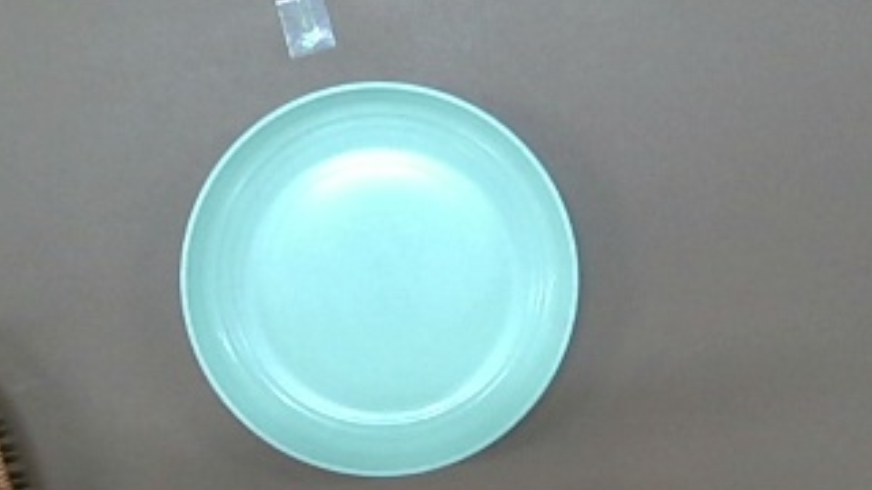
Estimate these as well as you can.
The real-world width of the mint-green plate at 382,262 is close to 20 cm.
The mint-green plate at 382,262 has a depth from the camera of 54 cm.
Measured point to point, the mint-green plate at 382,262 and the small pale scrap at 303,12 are 13 cm apart.
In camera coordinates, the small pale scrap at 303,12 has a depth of 53 cm.
